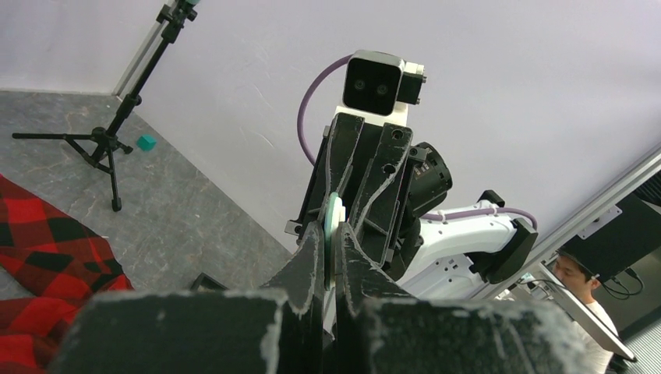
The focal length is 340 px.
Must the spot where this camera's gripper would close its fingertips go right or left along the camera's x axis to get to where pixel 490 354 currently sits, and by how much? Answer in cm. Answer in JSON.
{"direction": "right", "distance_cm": 1.6}

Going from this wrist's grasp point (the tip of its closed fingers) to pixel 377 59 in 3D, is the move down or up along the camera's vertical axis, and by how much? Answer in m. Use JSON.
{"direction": "up", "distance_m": 0.114}

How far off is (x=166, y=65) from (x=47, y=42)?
0.801 feet

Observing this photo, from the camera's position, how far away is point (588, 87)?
70.7cm

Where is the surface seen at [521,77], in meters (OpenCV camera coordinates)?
(0.400, -0.239, 0.722)

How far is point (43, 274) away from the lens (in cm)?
38.9

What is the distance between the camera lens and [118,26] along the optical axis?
0.714 m

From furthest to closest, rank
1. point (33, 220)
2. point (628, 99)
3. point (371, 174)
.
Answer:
point (628, 99)
point (33, 220)
point (371, 174)

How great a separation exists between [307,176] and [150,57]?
1.577 feet

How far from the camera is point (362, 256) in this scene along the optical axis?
0.337 ft

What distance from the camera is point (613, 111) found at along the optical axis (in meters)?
0.711

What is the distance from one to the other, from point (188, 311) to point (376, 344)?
0.018 m

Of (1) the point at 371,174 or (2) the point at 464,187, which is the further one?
(2) the point at 464,187

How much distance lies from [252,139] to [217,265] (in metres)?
0.337

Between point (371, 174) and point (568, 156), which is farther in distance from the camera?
point (568, 156)

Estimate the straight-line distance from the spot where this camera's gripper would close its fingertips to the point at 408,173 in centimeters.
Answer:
12.1

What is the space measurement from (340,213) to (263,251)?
0.669 metres

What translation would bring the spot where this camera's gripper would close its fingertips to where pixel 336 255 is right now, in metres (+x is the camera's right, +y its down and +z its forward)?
(0.002, 0.003, -0.043)

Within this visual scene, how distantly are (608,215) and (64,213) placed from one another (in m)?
1.172

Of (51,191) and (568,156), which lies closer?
(51,191)

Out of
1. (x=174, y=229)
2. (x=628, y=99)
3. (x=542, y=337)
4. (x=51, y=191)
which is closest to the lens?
(x=542, y=337)

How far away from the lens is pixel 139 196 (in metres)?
0.623

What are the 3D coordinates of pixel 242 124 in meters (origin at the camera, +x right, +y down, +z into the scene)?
(-0.233, -0.158, 0.836)

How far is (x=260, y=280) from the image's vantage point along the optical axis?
2.268 feet

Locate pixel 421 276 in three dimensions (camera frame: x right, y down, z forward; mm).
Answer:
(138, 143, 542)

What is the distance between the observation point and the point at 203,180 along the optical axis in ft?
2.690

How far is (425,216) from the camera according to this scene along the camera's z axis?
0.409m
